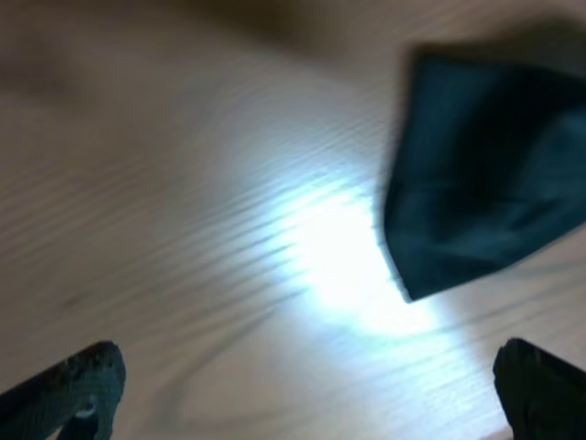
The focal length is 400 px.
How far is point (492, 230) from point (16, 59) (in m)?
0.214

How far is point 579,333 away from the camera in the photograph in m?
0.240

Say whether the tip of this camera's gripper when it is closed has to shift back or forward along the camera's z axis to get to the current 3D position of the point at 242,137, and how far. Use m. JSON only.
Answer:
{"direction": "forward", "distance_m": 0.069}

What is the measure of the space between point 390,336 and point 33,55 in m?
0.207

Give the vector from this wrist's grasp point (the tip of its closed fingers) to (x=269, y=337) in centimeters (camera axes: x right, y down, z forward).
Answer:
(-1.6, 2.8, 11.4)

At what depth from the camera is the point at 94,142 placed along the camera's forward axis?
0.159 meters

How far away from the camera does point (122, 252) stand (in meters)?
0.179

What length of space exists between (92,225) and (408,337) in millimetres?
172

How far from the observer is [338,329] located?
8.39 inches

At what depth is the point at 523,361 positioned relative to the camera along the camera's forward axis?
8.2 centimetres

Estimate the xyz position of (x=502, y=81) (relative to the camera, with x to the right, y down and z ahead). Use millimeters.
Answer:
(91, -60, 167)

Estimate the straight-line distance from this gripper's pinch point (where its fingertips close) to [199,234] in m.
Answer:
0.100

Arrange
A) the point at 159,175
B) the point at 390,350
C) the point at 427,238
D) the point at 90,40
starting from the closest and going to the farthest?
the point at 90,40 → the point at 159,175 → the point at 427,238 → the point at 390,350

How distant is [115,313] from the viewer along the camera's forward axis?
19.2 cm

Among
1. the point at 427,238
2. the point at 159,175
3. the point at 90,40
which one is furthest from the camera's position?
the point at 427,238

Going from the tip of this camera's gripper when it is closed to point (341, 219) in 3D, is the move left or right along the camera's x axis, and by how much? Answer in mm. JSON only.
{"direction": "right", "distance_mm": 19}

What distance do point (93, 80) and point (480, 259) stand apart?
0.639ft

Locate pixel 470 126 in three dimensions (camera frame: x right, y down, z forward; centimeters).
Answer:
(8.0, -4.2, 17.4)

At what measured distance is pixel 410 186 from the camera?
7.18 inches

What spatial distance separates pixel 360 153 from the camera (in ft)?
0.568

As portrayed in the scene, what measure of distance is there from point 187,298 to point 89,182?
0.068 meters

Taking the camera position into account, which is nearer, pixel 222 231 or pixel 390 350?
pixel 222 231

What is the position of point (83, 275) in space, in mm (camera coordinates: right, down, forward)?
(-94, 25, 182)

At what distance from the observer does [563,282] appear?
22.0 cm

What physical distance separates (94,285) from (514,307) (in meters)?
0.223

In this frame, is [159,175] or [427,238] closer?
[159,175]

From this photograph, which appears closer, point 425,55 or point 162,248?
point 425,55
